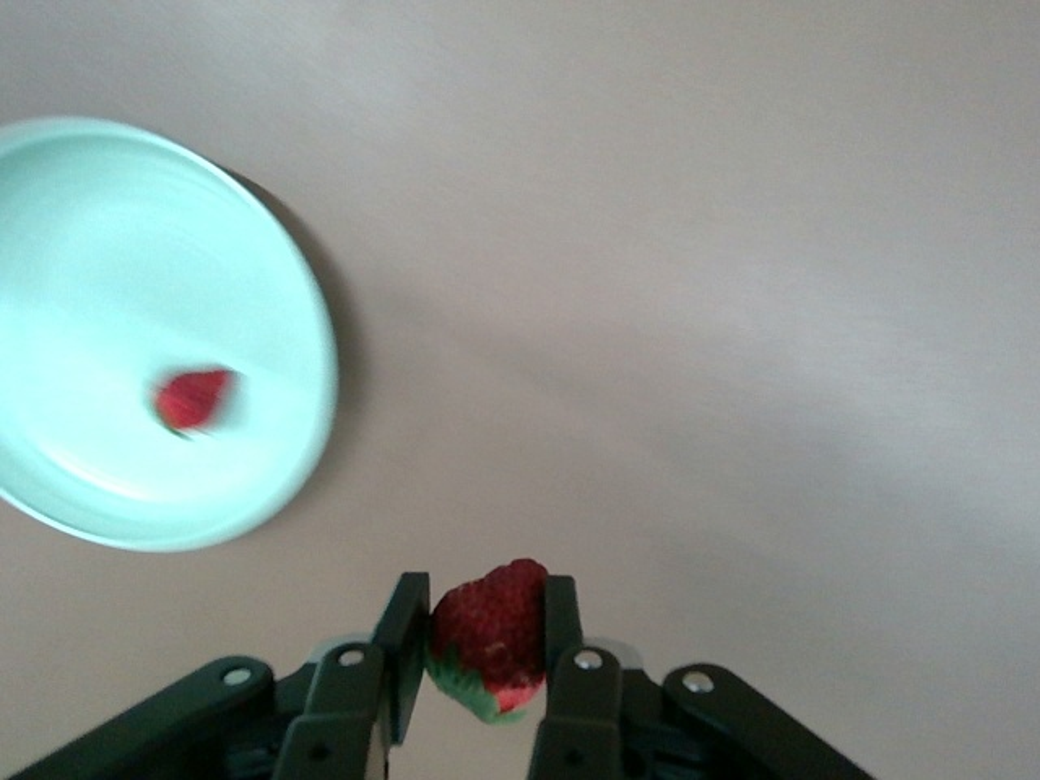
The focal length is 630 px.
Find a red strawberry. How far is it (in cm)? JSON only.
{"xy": [491, 624], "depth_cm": 14.0}
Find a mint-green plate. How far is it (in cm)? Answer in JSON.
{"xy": [98, 228], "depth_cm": 29.5}
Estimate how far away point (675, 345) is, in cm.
30.9
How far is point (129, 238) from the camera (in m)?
0.296
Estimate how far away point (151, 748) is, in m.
0.091
